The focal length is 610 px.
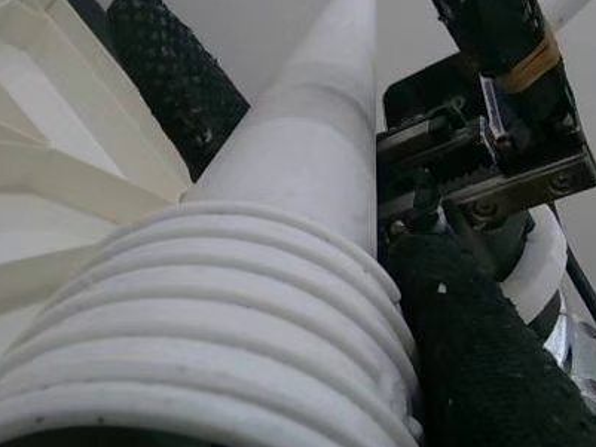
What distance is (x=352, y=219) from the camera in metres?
0.110

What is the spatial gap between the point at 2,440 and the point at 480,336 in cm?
5.7

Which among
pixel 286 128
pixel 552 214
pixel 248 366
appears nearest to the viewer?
pixel 248 366

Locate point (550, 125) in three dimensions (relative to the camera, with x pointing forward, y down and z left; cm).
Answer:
(12.3, -2.1, -5.3)

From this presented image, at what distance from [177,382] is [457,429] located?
1.35 inches

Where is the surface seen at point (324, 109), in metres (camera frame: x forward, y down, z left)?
(0.145, -0.027, -0.007)

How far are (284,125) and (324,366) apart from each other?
71 millimetres

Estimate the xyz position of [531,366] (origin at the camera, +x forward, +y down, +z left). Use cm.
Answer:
(7.3, 1.8, -2.9)

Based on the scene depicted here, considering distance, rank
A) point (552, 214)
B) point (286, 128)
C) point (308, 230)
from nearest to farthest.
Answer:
point (308, 230) → point (286, 128) → point (552, 214)

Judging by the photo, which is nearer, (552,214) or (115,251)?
(115,251)

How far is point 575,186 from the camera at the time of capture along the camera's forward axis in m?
0.127

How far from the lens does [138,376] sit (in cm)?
6.9

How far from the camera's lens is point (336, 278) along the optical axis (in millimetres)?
86

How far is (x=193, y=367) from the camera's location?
0.225ft

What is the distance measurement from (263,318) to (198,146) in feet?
0.259

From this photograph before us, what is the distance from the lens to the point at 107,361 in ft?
0.230

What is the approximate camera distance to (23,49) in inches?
17.99

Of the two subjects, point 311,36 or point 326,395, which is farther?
point 311,36

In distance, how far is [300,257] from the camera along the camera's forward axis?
0.288ft

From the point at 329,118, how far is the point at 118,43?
0.176 ft

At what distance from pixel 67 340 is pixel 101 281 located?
1.4 centimetres

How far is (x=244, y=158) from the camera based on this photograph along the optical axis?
0.120 m

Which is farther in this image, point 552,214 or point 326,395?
point 552,214
